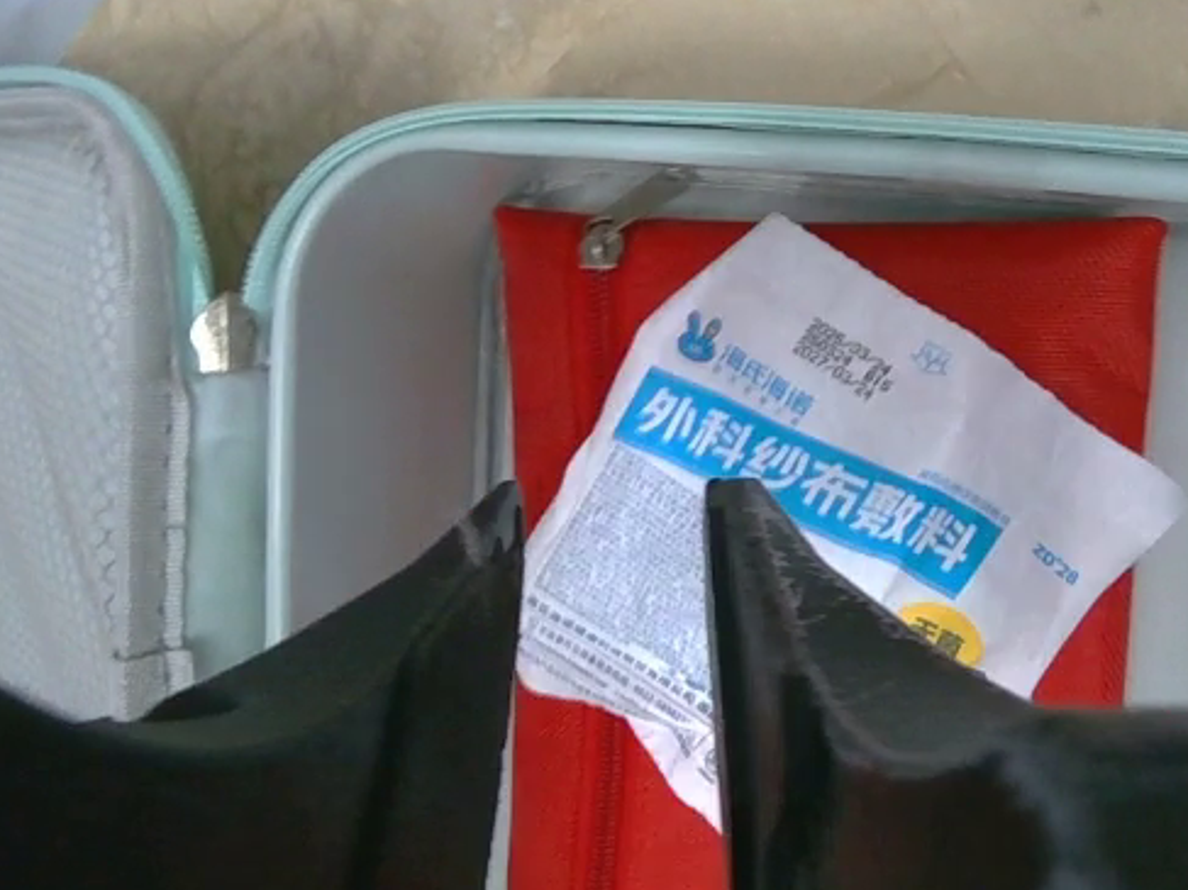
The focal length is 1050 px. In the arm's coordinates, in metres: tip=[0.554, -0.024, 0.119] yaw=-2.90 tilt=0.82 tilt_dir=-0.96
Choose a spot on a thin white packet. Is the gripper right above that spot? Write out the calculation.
Thin white packet: pixel (806, 386)
Going straight down, the gripper lands at: (736, 447)
Error right in the image ≈ 0.012 m
Error up in the image ≈ 0.011 m
Image right, in the arm's axes = (cos(yaw), sin(yaw)) = (cos(-2.90), sin(-2.90)) = (-0.971, -0.239)
Image up, in the arm's axes = (-sin(yaw), cos(yaw)) = (0.239, -0.971)
Move = error right × image right + error up × image up = 0.012 × (-0.971, -0.239) + 0.011 × (0.239, -0.971) = (-0.009, -0.014) m
Goal = tip + move = (0.554, -0.024) + (-0.009, -0.014) = (0.545, -0.038) m
Distance to move = √((-0.009)² + (-0.014)²) = 0.017 m
Lined up (within 0.02 m)? 0.017 < 0.02, so yes
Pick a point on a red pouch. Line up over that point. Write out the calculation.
Red pouch: pixel (1042, 284)
Going straight down, the gripper lands at: (736, 447)
Error right in the image ≈ 0.052 m
Error up in the image ≈ 0.030 m
Image right, in the arm's axes = (cos(yaw), sin(yaw)) = (cos(-2.90), sin(-2.90)) = (-0.971, -0.239)
Image up, in the arm's axes = (-sin(yaw), cos(yaw)) = (0.239, -0.971)
Move = error right × image right + error up × image up = 0.052 × (-0.971, -0.239) + 0.030 × (0.239, -0.971) = (-0.043, -0.042) m
Goal = tip + move = (0.554, -0.024) + (-0.043, -0.042) = (0.511, -0.066) m
Distance to move = √((-0.043)² + (-0.042)²) = 0.060 m
Lined up to begin with (within 0.02 m)? 0.060 ≥ 0.02, so no
